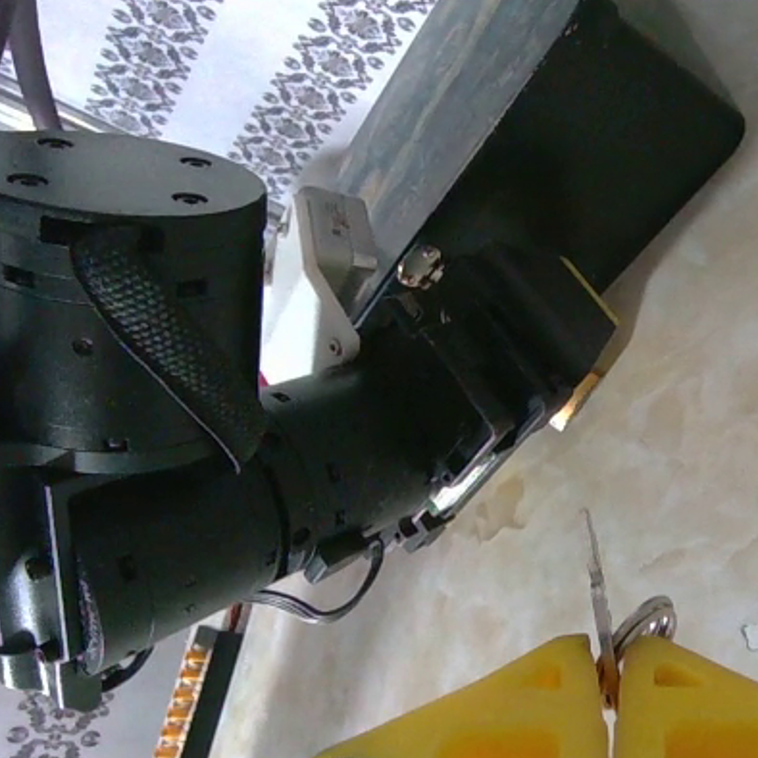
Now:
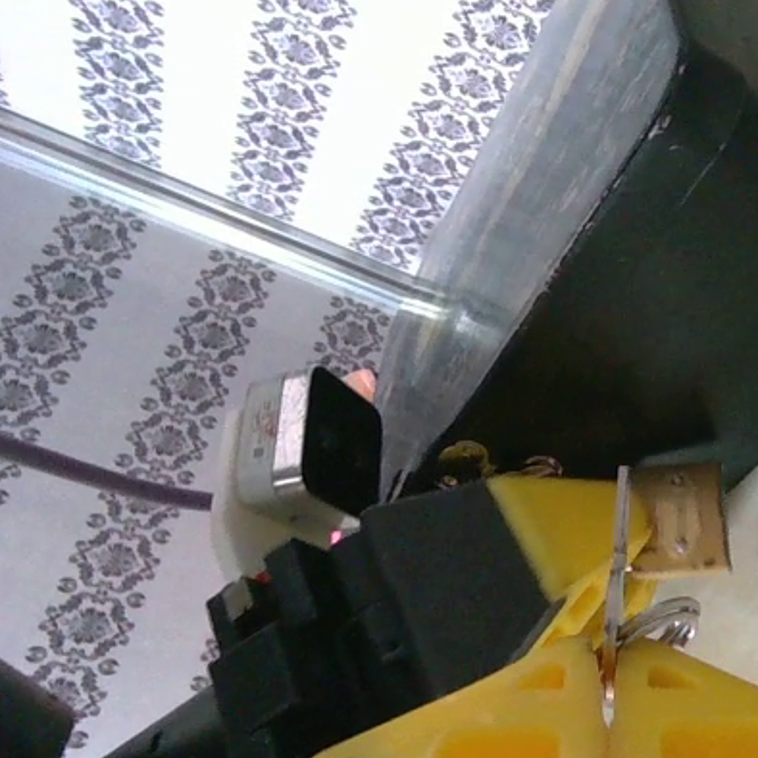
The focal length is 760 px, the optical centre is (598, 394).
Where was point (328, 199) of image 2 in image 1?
[200, 122]
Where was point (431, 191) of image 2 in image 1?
[311, 123]
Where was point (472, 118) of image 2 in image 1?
[358, 56]
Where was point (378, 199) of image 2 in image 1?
[254, 126]
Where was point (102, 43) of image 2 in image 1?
out of view
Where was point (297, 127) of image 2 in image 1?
[174, 47]
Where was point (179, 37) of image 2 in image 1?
out of view
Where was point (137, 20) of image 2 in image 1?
out of view
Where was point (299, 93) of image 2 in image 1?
[179, 13]
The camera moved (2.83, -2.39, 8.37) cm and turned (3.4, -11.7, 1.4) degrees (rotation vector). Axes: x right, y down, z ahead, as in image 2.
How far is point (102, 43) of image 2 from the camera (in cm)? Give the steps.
Match in image 1: out of view, so can't triangulate
Estimated depth ~ 63.7 cm
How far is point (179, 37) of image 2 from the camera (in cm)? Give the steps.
Match in image 1: out of view, so can't triangulate
Estimated depth ~ 62.0 cm
